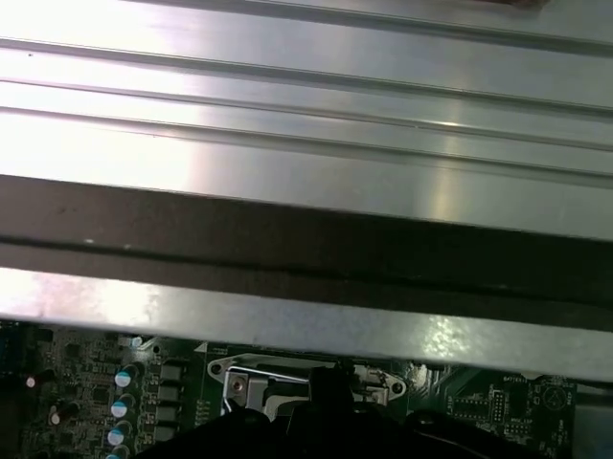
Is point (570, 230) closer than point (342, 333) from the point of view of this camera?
No

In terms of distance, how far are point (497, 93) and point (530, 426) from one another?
185mm

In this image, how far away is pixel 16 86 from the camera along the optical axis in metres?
0.215

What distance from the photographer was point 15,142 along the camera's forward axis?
0.214 meters

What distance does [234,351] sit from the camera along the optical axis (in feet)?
0.650

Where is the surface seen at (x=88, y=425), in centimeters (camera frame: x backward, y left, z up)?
(-19.5, 11.3, -9.9)

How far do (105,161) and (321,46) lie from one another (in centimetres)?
14.2

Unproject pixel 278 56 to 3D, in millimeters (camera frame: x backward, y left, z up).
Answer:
(-217, 16, 102)

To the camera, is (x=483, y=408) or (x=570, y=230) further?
(x=570, y=230)

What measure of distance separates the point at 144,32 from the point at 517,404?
292mm

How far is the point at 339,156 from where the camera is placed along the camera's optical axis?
224mm

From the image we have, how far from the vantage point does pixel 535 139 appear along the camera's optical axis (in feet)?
0.725

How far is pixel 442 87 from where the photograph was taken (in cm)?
21.6

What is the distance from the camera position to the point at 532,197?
0.739 feet

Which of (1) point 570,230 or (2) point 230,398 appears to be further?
(1) point 570,230

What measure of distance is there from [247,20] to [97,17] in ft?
0.283

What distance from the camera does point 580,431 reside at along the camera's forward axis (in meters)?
0.215

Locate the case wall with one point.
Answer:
[306,240]
